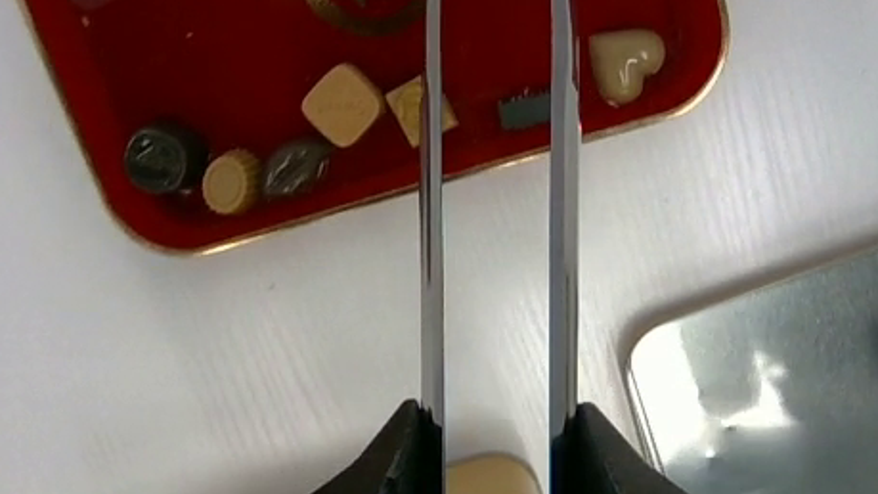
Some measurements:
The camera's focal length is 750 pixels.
Please tell me the depth of the red tray as seen from the camera. Reply in plain English.
The red tray sits about 28.2 centimeters away.
From this photo, how wide is the chocolate at (167, 154)? Reply in plain English.
Maybe 2.9 centimeters.
Give me the width of the cream heart, please. Reply in plain English.
The cream heart: about 2.6 centimeters.
Report the point-to-point distance between the cream heart at (626, 58) and the red tray at (197, 31). Reply in plain English.
About 16.2 centimeters apart.
